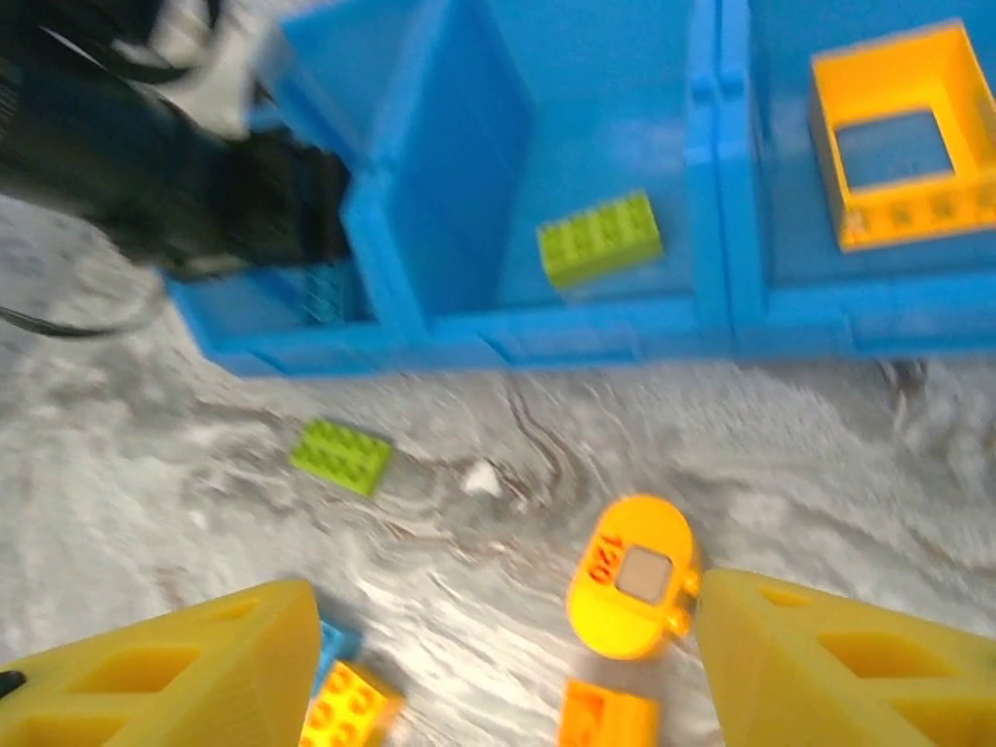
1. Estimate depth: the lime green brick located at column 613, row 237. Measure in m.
~0.322 m.
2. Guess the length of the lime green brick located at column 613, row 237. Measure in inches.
~2.5 in.
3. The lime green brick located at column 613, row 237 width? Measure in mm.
~37 mm.
